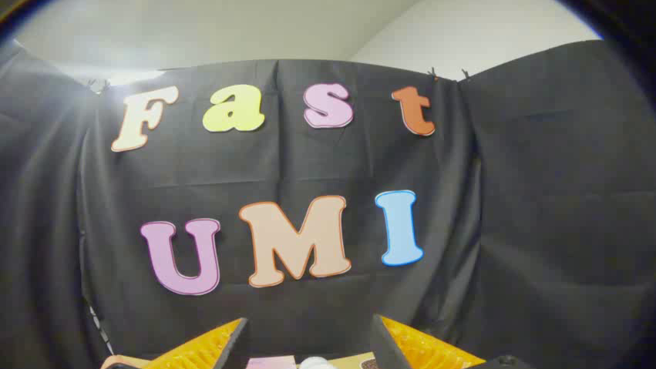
How far is the surface at (117, 213) to the surface at (332, 114)? A rough figure will do.
Answer: approx 954 mm
Between the surface at (250, 126) and the surface at (359, 145), what's the distance? A rough figure will do.
Answer: Estimated: 422 mm.
Which is the closer of the two, the surface at (244, 286) or the surface at (250, 126)?
Answer: Pretty sure it's the surface at (244, 286).
If you measured from the camera, would the surface at (359, 145) or the surface at (226, 308) be closer?
Answer: Looks like the surface at (226, 308).
Say how far the surface at (244, 286) is from the surface at (458, 236). A rough figure will do.
Answer: About 850 mm.
So how far away from us is the surface at (332, 114) in this picture? A rough figure will do.
Answer: Close to 978 mm.
Can you tell how far the surface at (458, 236) is from the camera? A rough figure will do.
Answer: It's about 908 mm away.
Please verify whether the lens is less than 300 mm from the surface at (117, 213).
Answer: nope
